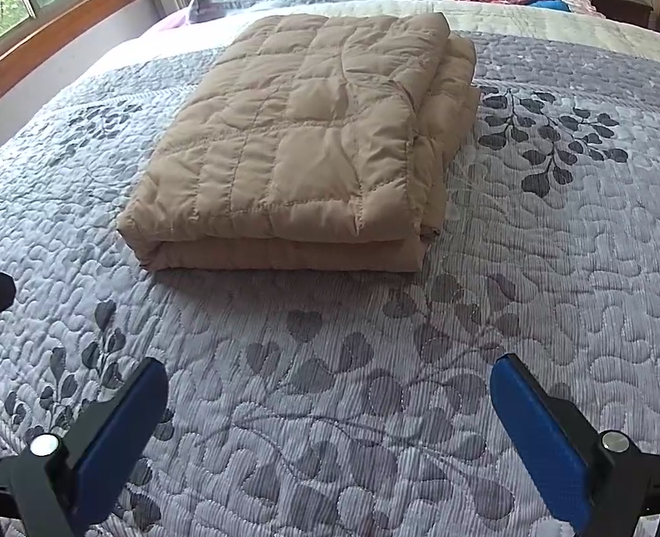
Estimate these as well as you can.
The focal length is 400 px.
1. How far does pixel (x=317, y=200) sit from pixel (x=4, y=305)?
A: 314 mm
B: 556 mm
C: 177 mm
C
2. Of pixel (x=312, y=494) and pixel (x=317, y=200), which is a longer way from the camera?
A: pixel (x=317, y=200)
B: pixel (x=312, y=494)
A
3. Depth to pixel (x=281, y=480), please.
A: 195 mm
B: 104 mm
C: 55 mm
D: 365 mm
A
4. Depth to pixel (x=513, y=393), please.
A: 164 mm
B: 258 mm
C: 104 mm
C
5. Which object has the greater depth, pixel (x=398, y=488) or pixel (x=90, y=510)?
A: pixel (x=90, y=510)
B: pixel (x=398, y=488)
B
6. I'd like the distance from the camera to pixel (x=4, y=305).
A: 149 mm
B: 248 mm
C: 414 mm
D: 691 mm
A
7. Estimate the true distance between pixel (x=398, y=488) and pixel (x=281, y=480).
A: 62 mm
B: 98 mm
A
